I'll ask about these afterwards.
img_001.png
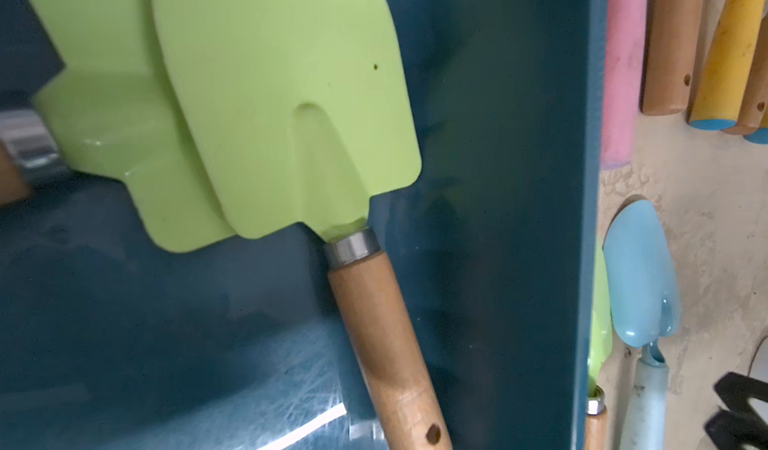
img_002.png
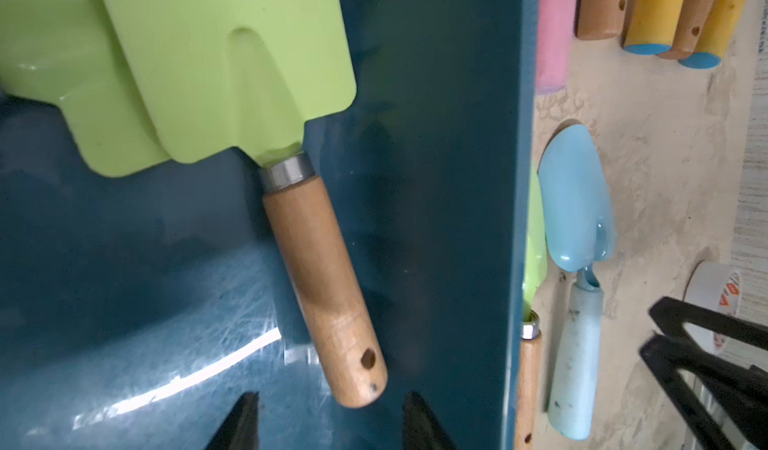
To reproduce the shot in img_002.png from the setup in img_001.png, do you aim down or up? down
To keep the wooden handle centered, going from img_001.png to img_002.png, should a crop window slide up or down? up
